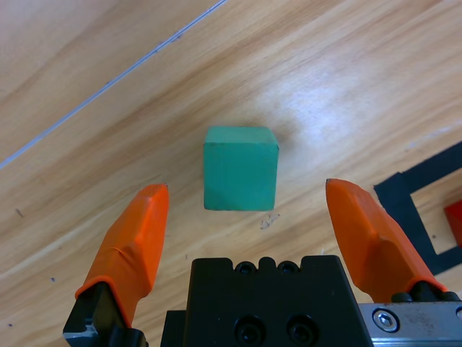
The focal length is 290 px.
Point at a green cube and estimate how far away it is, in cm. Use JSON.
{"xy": [240, 168], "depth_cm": 15.4}
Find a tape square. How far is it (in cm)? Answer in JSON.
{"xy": [426, 181], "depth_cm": 20.0}
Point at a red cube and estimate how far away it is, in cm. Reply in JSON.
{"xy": [455, 220], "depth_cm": 20.4}
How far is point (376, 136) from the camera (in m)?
0.188
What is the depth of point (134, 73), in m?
0.174
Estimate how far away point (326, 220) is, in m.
0.212
